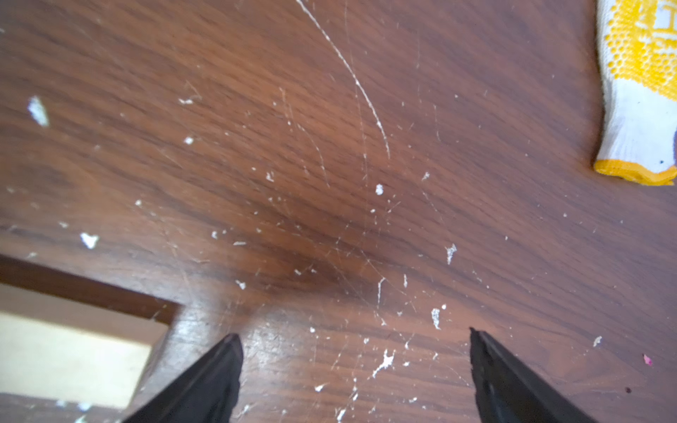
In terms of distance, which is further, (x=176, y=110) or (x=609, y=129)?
(x=609, y=129)

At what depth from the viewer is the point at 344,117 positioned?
109 mm

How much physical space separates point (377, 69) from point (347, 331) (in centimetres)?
12.1

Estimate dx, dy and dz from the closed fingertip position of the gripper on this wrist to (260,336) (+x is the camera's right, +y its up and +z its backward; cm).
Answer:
(-4.2, -0.3, -1.4)

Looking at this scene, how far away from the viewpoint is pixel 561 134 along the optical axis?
0.493ft

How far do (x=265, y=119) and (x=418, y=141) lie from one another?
7.4cm

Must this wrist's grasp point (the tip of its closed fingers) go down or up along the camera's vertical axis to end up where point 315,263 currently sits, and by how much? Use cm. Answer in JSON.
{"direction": "up", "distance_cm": 2.8}

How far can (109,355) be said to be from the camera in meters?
0.08

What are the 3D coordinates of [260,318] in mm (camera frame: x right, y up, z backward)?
(-41, -45, -109)

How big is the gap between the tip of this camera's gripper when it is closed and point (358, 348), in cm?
3.5

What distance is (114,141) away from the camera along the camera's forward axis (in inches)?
3.39

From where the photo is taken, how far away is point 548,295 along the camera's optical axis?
0.539 ft

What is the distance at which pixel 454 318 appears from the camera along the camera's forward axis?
0.14m

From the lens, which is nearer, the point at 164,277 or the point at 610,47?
the point at 164,277

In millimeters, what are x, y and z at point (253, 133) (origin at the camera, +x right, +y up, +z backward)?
(-40, 31, -99)

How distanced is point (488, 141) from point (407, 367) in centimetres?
12.9

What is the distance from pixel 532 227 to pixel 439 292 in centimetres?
7.5

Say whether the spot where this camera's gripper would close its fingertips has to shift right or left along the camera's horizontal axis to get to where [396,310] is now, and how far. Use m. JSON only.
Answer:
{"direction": "right", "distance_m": 0.026}

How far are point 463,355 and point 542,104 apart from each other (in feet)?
0.50

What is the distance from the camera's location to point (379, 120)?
0.11 metres

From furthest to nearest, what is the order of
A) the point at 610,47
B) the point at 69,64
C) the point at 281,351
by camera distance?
the point at 610,47, the point at 281,351, the point at 69,64

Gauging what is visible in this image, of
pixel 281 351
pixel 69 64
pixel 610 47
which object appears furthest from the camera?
pixel 610 47

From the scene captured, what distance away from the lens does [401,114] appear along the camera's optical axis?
11.7 cm

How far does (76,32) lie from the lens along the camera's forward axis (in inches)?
3.15

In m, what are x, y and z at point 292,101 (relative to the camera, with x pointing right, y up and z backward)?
(-0.024, 0.045, -0.102)
